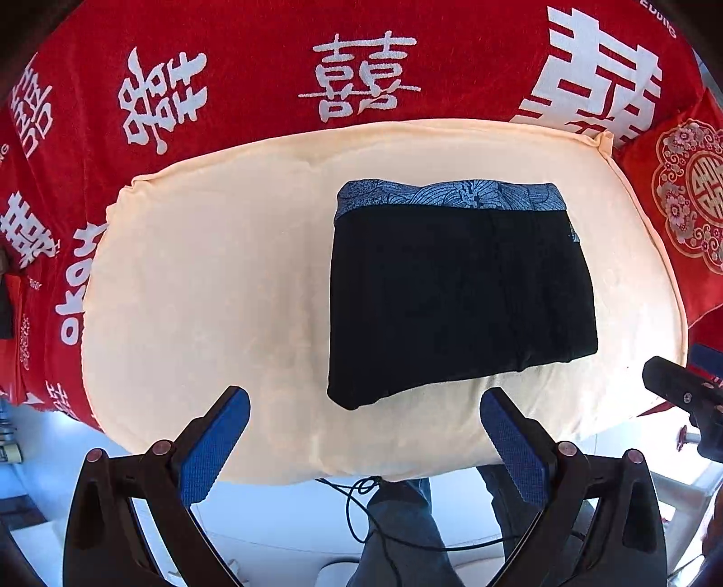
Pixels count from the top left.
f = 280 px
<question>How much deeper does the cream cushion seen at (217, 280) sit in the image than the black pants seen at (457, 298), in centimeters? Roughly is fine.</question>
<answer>11 centimetres, approximately.</answer>
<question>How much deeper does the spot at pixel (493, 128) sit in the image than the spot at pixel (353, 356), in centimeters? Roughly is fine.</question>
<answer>13 centimetres, approximately.</answer>
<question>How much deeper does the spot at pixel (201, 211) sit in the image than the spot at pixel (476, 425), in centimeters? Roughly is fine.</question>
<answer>9 centimetres, approximately.</answer>
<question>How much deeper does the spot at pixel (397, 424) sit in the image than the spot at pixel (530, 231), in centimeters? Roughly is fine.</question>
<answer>5 centimetres, approximately.</answer>
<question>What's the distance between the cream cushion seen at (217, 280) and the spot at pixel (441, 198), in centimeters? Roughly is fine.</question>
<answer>The distance is about 29 centimetres.</answer>
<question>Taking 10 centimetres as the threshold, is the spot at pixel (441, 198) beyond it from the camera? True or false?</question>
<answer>True</answer>
